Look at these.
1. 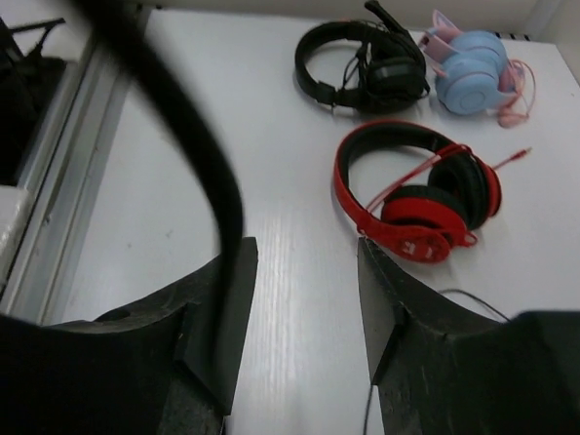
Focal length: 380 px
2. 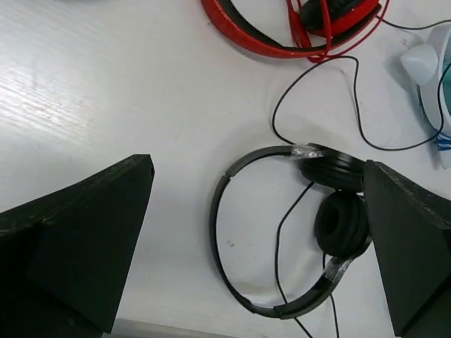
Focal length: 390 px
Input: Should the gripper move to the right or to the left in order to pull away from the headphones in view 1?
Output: left
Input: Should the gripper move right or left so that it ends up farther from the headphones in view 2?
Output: left
